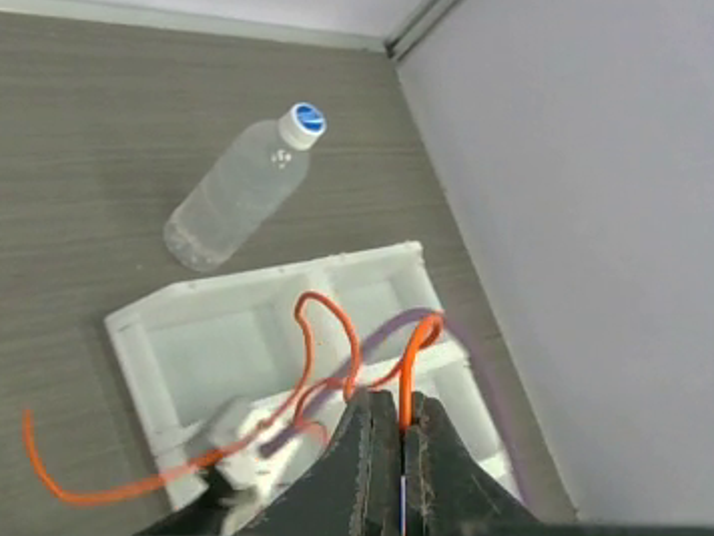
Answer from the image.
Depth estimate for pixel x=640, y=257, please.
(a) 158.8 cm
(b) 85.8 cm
b
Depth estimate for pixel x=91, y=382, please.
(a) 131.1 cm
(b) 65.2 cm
b
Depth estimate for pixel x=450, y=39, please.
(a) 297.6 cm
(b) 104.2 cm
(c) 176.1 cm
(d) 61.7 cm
b
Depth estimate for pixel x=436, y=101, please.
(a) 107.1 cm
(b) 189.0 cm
a
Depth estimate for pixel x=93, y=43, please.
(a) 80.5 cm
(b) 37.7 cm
a
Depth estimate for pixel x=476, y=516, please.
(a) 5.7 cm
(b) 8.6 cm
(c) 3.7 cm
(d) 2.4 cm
b
